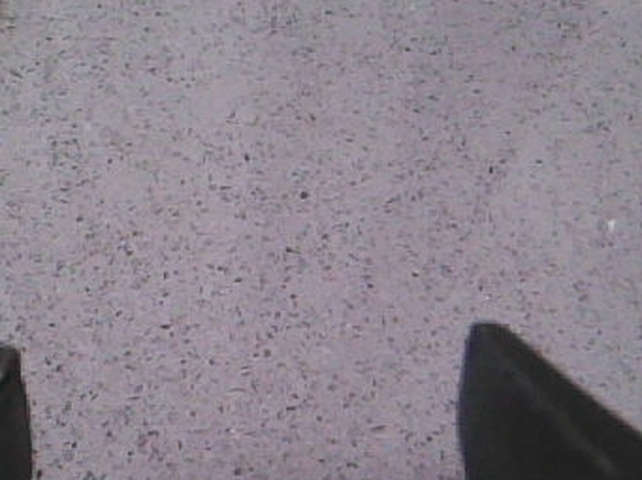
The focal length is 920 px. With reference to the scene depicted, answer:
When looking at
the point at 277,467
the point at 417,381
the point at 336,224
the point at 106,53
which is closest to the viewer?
the point at 277,467

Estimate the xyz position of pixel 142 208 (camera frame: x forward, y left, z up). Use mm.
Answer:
(332, 65, 11)

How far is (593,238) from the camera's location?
35.1 cm

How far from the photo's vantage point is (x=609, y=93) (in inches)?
15.30

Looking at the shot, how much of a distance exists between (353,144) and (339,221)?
36mm

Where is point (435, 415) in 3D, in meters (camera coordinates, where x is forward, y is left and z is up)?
(0.309, -0.036, -0.055)

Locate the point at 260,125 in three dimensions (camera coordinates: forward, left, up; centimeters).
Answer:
(35.8, 2.3, 4.5)

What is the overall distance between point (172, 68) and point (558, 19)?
16.9 cm

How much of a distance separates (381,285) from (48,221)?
120mm

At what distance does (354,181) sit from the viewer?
1.149 feet

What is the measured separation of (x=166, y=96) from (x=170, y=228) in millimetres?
60

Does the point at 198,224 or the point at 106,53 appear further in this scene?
the point at 106,53

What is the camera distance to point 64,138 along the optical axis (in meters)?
0.343

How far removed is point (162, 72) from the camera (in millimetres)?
365

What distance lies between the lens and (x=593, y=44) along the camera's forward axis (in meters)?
0.401

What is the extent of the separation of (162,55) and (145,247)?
90mm

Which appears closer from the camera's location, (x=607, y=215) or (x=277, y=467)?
(x=277, y=467)

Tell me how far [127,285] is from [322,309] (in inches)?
2.66

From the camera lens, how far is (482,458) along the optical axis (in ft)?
0.363

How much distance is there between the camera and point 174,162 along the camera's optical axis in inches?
13.54

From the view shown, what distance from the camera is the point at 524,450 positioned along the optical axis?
0.319ft

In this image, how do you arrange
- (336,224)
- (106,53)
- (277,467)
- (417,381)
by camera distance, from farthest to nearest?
1. (106,53)
2. (336,224)
3. (417,381)
4. (277,467)

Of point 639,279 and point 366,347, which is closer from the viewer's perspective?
point 366,347
